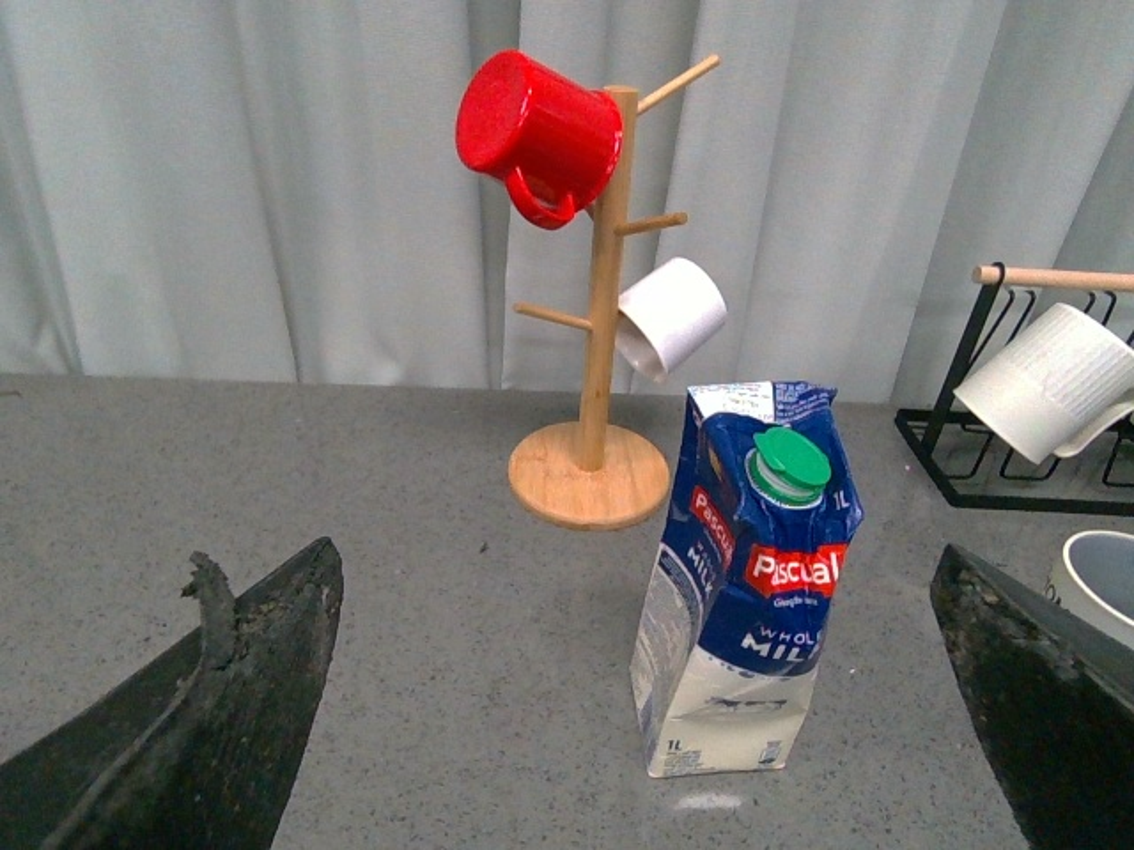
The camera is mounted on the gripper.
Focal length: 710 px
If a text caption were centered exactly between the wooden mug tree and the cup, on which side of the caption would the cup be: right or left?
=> right
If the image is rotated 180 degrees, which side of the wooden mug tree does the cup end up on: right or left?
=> left
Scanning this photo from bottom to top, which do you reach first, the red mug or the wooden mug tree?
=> the wooden mug tree
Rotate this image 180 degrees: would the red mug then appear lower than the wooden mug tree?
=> yes
